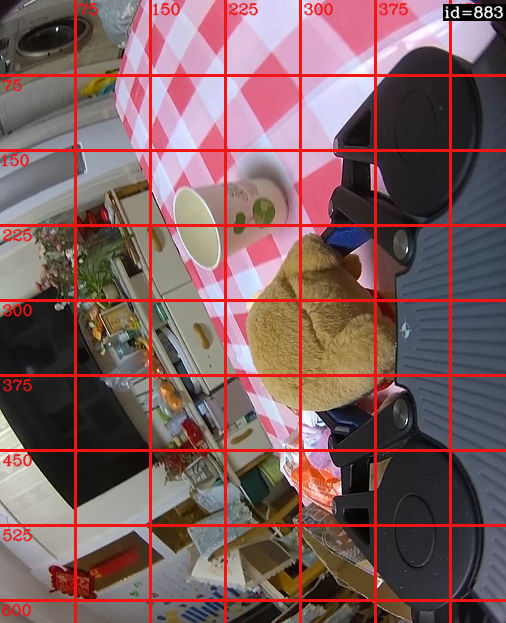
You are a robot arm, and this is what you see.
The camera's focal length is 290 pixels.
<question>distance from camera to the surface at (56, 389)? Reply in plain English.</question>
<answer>Roughly 120.6 cm.</answer>
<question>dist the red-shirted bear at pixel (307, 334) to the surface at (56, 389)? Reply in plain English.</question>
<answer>roughly 152.1 cm</answer>
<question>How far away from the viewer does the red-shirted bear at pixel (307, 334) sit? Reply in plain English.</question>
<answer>Estimated at 10.0 cm.</answer>
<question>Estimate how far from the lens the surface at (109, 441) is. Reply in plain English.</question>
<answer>Close to 132.9 cm.</answer>
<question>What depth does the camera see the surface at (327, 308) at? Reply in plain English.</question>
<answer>Maybe 9.8 cm.</answer>
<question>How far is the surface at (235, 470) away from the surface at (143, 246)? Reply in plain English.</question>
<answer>Somewhere around 124.7 cm.</answer>
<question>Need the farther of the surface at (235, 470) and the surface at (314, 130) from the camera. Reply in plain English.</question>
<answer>Farther: the surface at (235, 470)</answer>
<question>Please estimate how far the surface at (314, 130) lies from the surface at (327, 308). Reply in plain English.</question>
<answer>Straight line: 14.3 cm.</answer>
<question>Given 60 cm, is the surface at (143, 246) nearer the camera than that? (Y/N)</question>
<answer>N</answer>
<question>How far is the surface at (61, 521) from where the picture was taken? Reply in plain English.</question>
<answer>About 116.9 cm.</answer>
